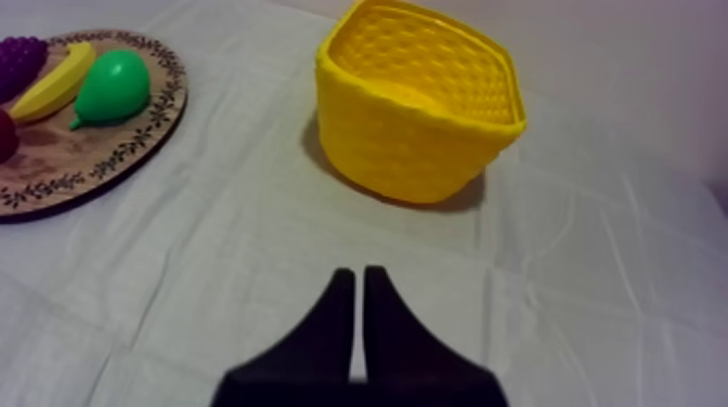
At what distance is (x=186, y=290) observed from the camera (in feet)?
0.872

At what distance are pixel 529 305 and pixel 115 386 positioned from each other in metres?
0.324

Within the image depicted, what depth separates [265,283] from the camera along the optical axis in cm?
28.9

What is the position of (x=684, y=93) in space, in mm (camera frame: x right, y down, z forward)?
(544, -197, 581)

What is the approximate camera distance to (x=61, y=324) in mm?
216

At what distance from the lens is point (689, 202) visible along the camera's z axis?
57.7 cm

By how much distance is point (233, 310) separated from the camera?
268 mm

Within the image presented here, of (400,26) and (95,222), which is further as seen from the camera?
(400,26)

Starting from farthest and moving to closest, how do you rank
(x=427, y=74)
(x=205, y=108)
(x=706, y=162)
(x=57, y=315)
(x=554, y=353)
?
(x=706, y=162) > (x=427, y=74) > (x=205, y=108) > (x=554, y=353) > (x=57, y=315)

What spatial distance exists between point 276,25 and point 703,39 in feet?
2.280

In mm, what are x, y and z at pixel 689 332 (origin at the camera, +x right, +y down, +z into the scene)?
(365, 150, 376)

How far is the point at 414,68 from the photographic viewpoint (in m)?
0.490

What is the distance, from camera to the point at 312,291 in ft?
0.971

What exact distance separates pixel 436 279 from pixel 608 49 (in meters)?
0.505

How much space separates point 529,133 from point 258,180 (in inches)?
14.27

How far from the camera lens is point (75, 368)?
0.664 ft

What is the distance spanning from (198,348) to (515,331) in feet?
0.787

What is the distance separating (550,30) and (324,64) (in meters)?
0.440

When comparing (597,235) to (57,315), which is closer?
(57,315)

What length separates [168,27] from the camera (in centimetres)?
47.6

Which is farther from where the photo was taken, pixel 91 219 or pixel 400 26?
pixel 400 26

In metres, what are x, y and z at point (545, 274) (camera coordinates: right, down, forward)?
(0.159, 0.066, 0.372)

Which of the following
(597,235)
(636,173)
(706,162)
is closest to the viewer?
(597,235)
